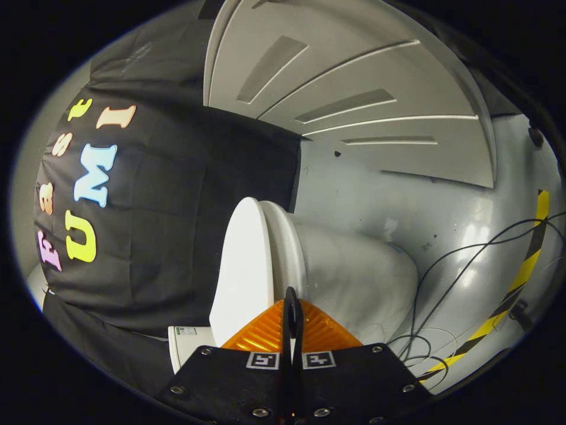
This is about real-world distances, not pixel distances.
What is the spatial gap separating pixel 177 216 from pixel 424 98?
1079 mm

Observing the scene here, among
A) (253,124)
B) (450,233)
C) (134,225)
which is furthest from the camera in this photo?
(253,124)

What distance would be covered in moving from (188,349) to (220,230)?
0.76 meters

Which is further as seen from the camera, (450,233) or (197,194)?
(197,194)

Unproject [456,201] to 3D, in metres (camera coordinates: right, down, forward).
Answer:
(0.447, -0.040, 0.352)

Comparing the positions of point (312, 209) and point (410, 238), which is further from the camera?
point (312, 209)

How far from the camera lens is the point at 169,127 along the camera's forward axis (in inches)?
33.57

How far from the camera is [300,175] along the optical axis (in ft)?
3.73

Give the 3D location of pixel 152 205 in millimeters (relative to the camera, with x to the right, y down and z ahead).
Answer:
(-690, -52, 855)

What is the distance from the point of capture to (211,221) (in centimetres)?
101.7

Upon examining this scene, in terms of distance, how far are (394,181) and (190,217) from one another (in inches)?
37.94

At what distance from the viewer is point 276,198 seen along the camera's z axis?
1196mm

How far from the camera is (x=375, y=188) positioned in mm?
625

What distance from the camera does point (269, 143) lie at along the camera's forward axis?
3.801 feet

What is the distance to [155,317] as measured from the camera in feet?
2.67

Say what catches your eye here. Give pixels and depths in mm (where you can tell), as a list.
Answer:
- bowl (360, 277)
- seat (283, 236)
- grey ribbed panel (355, 100)
- yellow-black hazard tape strip (520, 277)
- black cloth wall (172, 206): 909 mm

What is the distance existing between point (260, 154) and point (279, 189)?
277mm

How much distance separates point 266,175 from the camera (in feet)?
3.81
